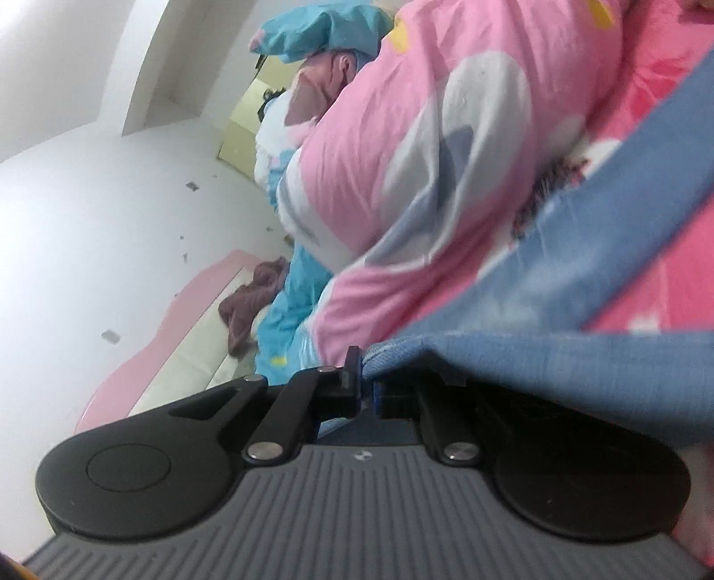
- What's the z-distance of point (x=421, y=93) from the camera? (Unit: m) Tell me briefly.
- Point (x=421, y=93) sits about 0.313 m away.
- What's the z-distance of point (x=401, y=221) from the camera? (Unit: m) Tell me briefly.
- Point (x=401, y=221) sits about 0.373 m away.
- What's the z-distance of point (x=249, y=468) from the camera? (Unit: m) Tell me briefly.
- Point (x=249, y=468) sits about 0.055 m away.
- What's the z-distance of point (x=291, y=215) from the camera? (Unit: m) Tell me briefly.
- Point (x=291, y=215) sits about 0.453 m away.
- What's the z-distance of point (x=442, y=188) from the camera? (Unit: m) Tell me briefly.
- Point (x=442, y=188) sits about 0.337 m away.
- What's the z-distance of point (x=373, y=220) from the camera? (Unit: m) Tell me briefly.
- Point (x=373, y=220) sits about 0.395 m away.
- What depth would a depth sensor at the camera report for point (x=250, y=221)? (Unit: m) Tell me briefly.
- Looks like 2.186 m.
